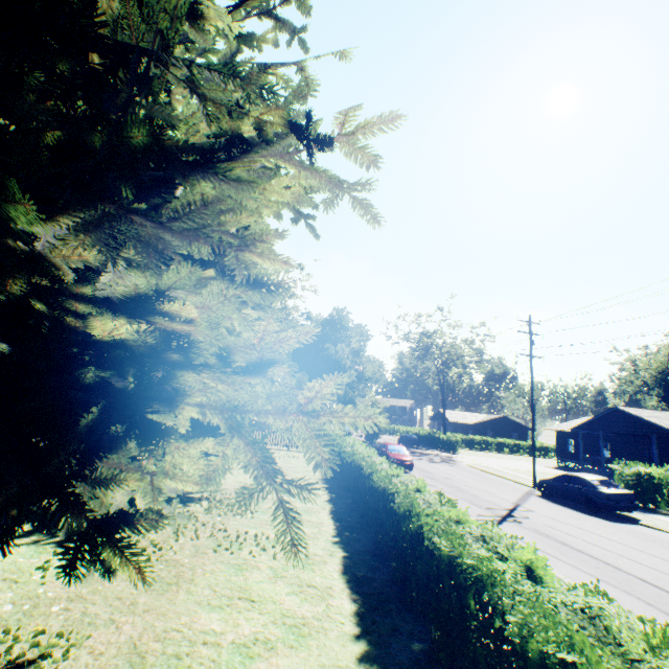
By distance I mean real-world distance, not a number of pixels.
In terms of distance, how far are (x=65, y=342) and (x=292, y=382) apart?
6.15 feet

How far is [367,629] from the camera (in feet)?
17.9

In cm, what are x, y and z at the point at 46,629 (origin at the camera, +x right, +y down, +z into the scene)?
(-397, 407, 461)

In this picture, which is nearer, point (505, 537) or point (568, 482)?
point (505, 537)

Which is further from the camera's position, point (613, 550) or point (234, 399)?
point (613, 550)

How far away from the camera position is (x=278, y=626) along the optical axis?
5.29m

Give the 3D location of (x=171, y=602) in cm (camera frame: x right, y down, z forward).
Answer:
(-272, 449, 560)

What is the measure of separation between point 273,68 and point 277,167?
1.72m

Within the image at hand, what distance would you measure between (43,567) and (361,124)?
359 inches

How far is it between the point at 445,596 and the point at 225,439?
4.56 metres

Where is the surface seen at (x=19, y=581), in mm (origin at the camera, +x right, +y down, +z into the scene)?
(-5381, 4221, 5711)

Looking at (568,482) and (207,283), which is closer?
(207,283)

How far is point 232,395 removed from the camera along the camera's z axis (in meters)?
3.10

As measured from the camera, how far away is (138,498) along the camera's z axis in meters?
4.53

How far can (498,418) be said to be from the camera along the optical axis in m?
65.0

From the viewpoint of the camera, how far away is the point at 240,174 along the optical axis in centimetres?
604

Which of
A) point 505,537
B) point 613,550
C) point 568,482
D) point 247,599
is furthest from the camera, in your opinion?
point 568,482

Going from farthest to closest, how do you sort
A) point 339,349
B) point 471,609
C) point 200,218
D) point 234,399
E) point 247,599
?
point 339,349 → point 247,599 → point 471,609 → point 200,218 → point 234,399

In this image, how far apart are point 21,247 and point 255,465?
268 cm

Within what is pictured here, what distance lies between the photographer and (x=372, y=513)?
381 inches

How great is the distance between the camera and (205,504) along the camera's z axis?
11.1 meters

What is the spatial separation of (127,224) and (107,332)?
47.0 inches

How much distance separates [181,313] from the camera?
2.57m
